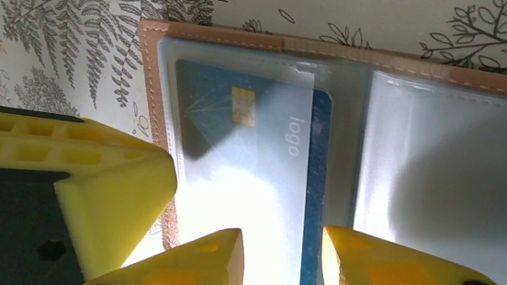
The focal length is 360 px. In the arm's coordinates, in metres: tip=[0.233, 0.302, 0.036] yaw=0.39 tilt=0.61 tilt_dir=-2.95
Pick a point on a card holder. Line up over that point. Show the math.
Card holder: at (440, 161)
Spot straight below the gripper: (315, 212)
Gap right in the picture ~ 0.031 m
Gap up in the picture ~ 0.024 m
Picture right, in the arm's axes = (cos(yaw), sin(yaw)) = (cos(0.39), sin(0.39)) = (0.925, 0.380)
Picture up, in the arm's axes = (-sin(yaw), cos(yaw)) = (-0.380, 0.925)
Move = gap right * picture right + gap up * picture up = 0.031 * (0.925, 0.380) + 0.024 * (-0.380, 0.925) = (0.020, 0.034) m
New position = tip + move = (0.233, 0.302) + (0.020, 0.034) = (0.253, 0.336) m
Distance to move = sqrt(0.020**2 + 0.034**2) = 0.039 m
Lined up before the move (within 0.02 m)? 0.039 >= 0.02, so no
